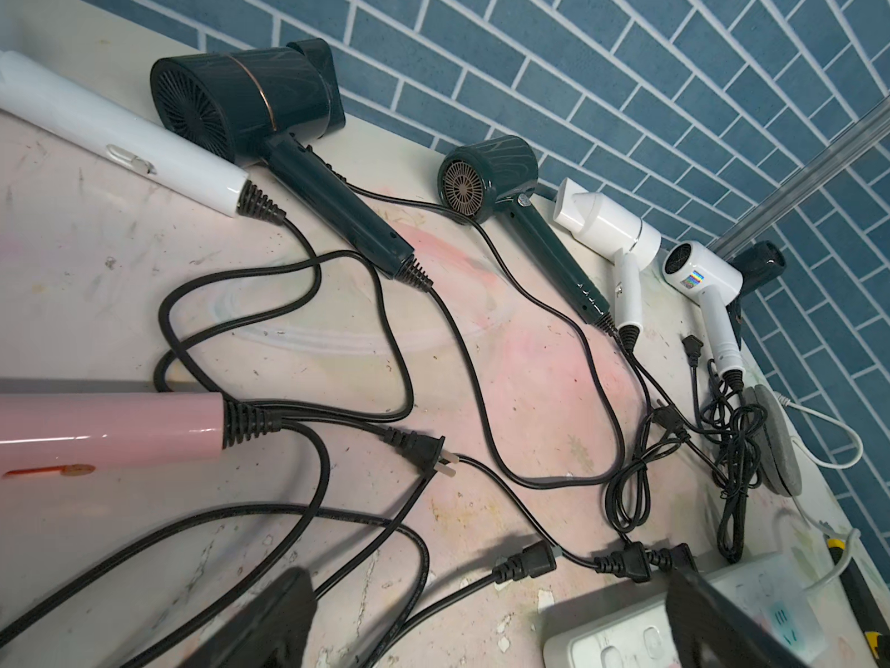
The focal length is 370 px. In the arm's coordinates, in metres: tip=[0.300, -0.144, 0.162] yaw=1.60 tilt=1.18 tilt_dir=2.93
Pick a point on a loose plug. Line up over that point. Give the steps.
Loose plug: at (525, 564)
Spot straight below the gripper: (349, 618)
Offset right in the image ≈ 0.099 m
Offset up in the image ≈ 0.028 m
Image right, in the arm's axes = (cos(yaw), sin(yaw)) = (cos(1.60), sin(1.60)) = (-0.029, 1.000)
Image up, in the arm's axes = (-sin(yaw), cos(yaw)) = (-1.000, -0.029)
Move = offset right · image right + offset up · image up = 0.099 · (-0.029, 1.000) + 0.028 · (-1.000, -0.029) = (-0.031, 0.098) m
New position = tip + move = (0.300, -0.144) + (-0.031, 0.098) = (0.269, -0.046) m
Distance to move = √((-0.031)² + 0.098²) = 0.103 m
Lined up before moving (within 0.02 m)? 0.103 ≥ 0.02, so no
